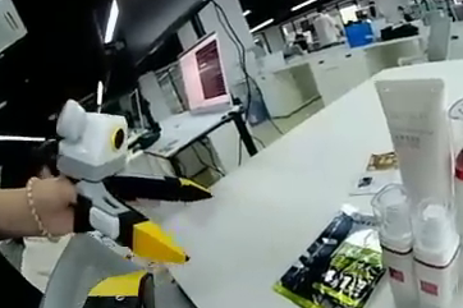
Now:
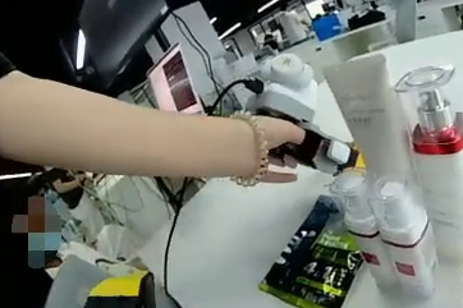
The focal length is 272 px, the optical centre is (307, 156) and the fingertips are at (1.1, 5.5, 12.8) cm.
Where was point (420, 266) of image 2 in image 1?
[444, 287]
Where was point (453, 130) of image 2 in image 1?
out of view
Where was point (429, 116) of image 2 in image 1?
out of view
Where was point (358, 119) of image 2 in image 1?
[406, 138]
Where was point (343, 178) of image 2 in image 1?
[385, 193]
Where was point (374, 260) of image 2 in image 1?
[399, 276]
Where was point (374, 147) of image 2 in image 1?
[418, 167]
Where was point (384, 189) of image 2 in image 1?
[426, 210]
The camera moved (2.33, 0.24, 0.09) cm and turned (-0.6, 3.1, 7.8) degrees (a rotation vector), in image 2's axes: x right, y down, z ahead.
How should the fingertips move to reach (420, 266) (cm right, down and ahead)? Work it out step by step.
Same point in image 1: (444, 287)
Lens distortion: too large to triangulate
Depth ≈ 16.8 cm
Right of the camera ≈ 7.9 cm
Down from the camera ≈ 7.8 cm
Offset = (right, down, depth) - fingertips = (7.9, 7.8, 16.8) - (1.1, 5.5, 12.8) = (6.8, 2.3, 4.0) cm
Is that point where the fingertips would close? no
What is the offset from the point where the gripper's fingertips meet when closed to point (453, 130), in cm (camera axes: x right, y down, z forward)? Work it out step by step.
Same point in image 1: out of view, so can't triangulate
Depth ≈ 15.5 cm
Right of the camera ≈ 9.3 cm
Down from the camera ≈ -1.6 cm
Offset = (right, down, depth) - fingertips = (9.3, -1.6, 15.5) - (1.1, 5.5, 12.8) = (8.2, -7.1, 2.7) cm
Is that point where the fingertips would close? no
